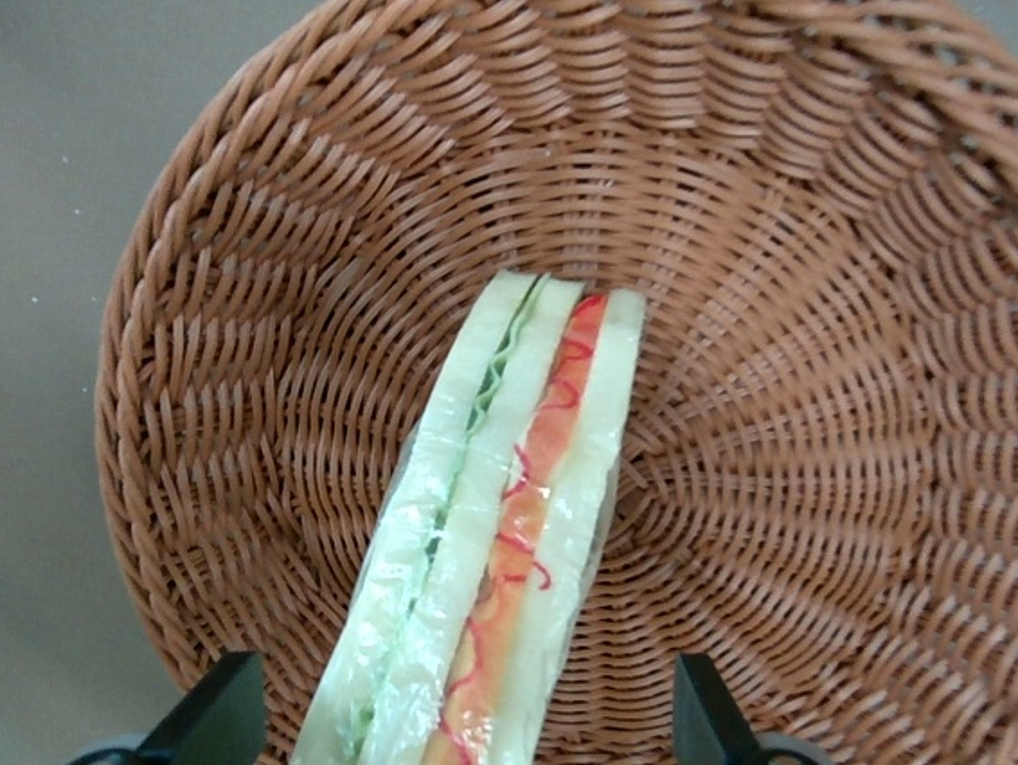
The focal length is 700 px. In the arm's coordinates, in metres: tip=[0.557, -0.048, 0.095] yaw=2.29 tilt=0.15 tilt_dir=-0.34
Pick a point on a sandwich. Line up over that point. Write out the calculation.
Sandwich: at (488, 594)
Spot straight below the gripper: (474, 663)
Error right in the image ≈ 0.004 m
Error up in the image ≈ 0.020 m
Image right, in the arm's axes = (cos(yaw), sin(yaw)) = (cos(2.29), sin(2.29)) = (-0.659, 0.752)
Image up, in the arm's axes = (-sin(yaw), cos(yaw)) = (-0.752, -0.659)
Move = error right · image right + error up · image up = 0.004 · (-0.659, 0.752) + 0.020 · (-0.752, -0.659) = (-0.018, -0.010) m
Goal = tip + move = (0.557, -0.048) + (-0.018, -0.010) = (0.539, -0.058) m
Length of the move = √((-0.018)² + (-0.010)²) = 0.021 m
Lined up before the move (within 0.02 m)? 0.021 ≥ 0.02, so no
